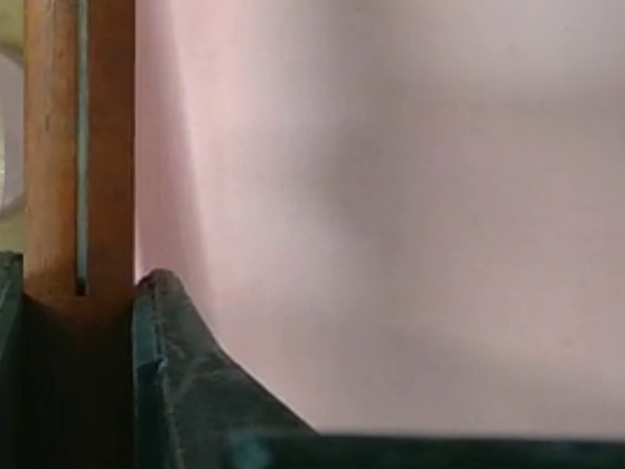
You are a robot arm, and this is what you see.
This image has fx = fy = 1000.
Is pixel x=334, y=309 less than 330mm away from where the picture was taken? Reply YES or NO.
YES

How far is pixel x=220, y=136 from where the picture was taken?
About 186mm

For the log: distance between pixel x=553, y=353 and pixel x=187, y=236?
About 69mm

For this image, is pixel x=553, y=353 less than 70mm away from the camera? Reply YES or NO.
NO

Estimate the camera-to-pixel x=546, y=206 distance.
About 162mm

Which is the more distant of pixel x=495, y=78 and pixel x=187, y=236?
Pixel x=187, y=236

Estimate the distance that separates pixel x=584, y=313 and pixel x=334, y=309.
About 42mm

